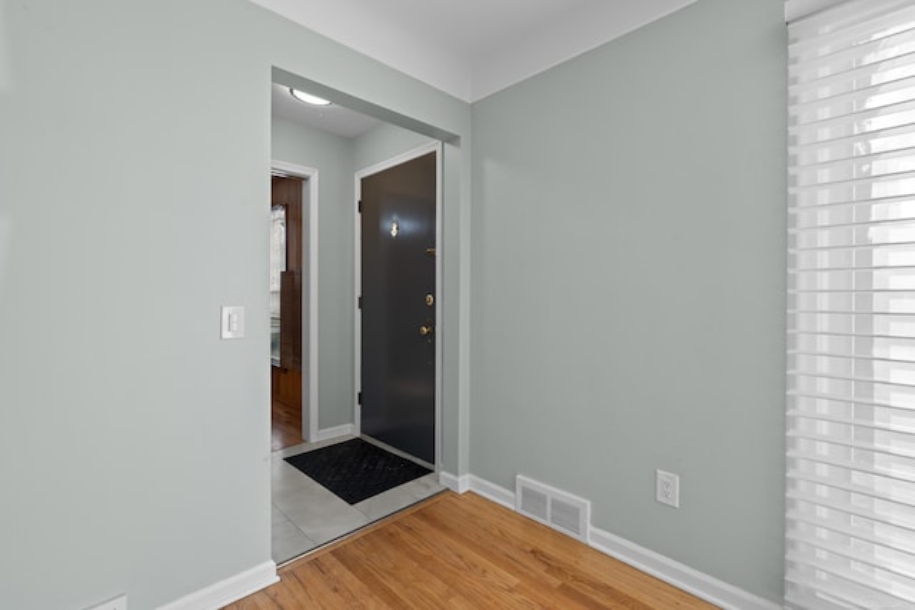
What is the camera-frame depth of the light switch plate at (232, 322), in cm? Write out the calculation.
Edge pixels: (232, 306), (232, 338)
Actual span parallel to the image plane ~ 13.1 cm
Span in pixels = 338 - 306 = 32 px
Focal length ~ 430 px
Depth = focal length * actual span / span in pixels = 430 * 13.1 / 32 = 176.0 cm
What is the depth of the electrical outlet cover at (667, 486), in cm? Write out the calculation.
Edge pixels: (667, 471), (667, 505)
Actual span parallel to the image plane ~ 14.6 cm
Span in pixels = 505 - 471 = 34 px
Depth = focal length * actual span / span in pixels = 430 * 14.6 / 34 = 184.6 cm
